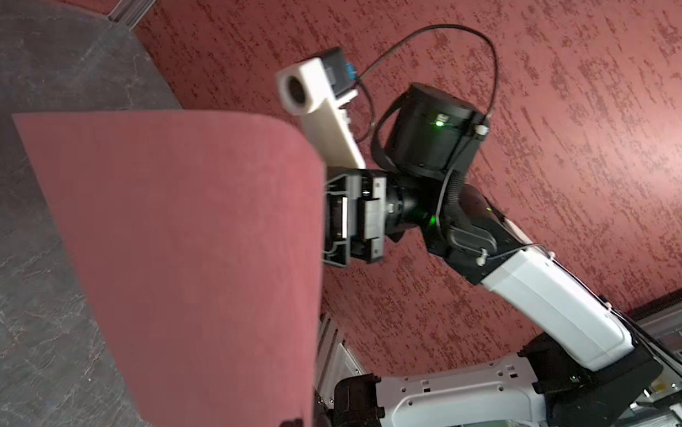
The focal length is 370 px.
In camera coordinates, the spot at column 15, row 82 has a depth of 43.3 cm.
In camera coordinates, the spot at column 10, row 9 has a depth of 48.0 cm.
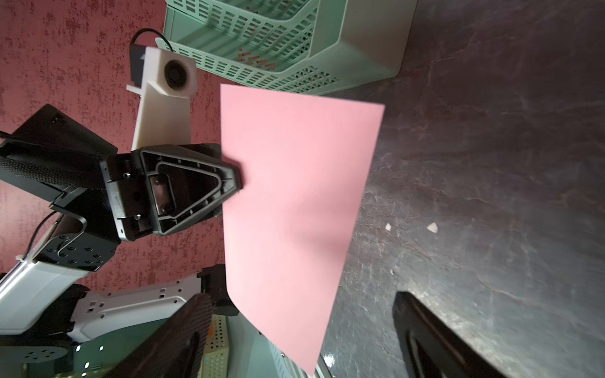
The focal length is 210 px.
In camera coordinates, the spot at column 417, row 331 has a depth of 7.7 cm.
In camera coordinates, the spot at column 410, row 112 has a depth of 22.9 cm.
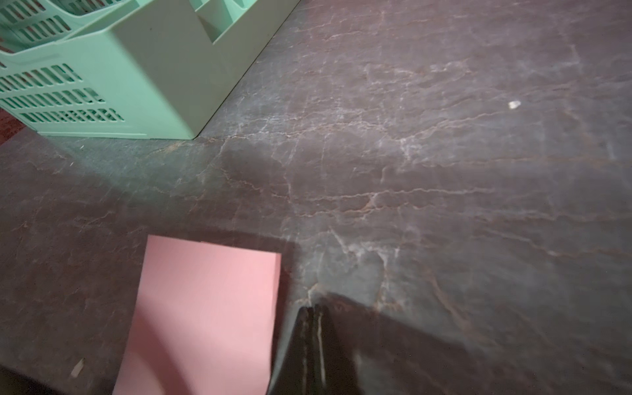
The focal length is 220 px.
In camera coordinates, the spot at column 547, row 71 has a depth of 14.5 cm.
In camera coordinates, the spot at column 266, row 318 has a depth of 10.0 cm.
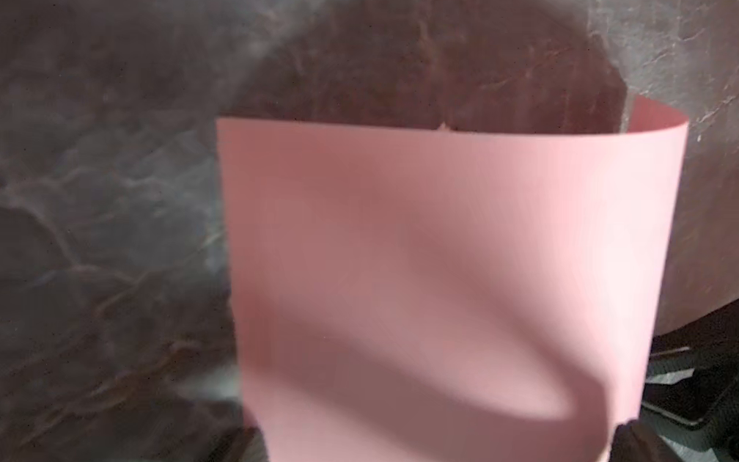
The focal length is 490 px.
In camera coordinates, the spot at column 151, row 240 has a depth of 8.3 cm.
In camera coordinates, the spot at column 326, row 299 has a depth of 9.4 cm.
